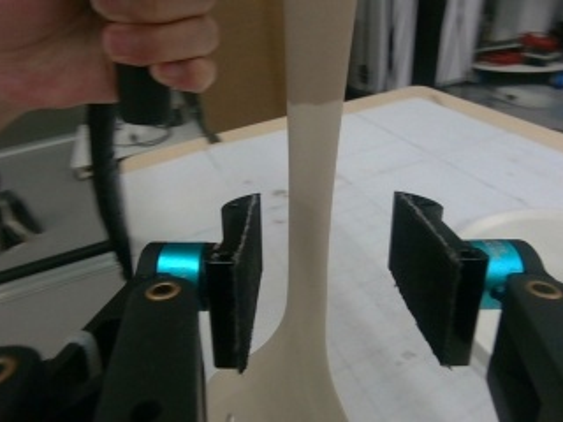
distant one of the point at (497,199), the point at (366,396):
the point at (497,199)
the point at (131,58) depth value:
16.0 centimetres
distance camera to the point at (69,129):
259.5 centimetres
